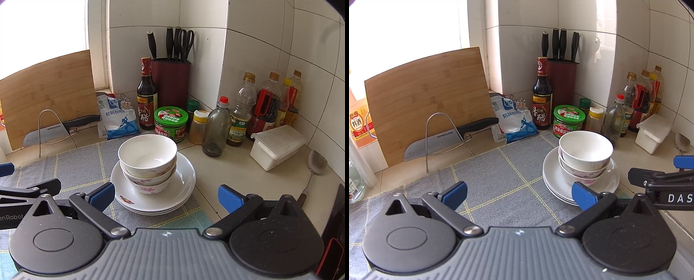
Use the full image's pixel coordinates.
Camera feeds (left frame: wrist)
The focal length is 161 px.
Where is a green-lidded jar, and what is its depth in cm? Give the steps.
Location: (171, 123)
Edge pixels: (154, 120), (185, 127)
Span in pixels = sqrt((185 - 154)**2 + (127 - 120)**2) = 32 px
Actual span ~ 9.5 cm
Distance from the camera = focal length * actual span / span in pixels = 161 * 9.5 / 32 = 47.8 cm
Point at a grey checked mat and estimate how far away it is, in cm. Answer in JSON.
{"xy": [81, 163], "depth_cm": 41.8}
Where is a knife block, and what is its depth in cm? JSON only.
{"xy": [170, 80], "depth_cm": 49.1}
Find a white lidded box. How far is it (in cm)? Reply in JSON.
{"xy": [276, 145], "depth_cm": 38.7}
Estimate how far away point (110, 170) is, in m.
0.404
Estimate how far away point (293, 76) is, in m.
0.452
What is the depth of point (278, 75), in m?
0.389
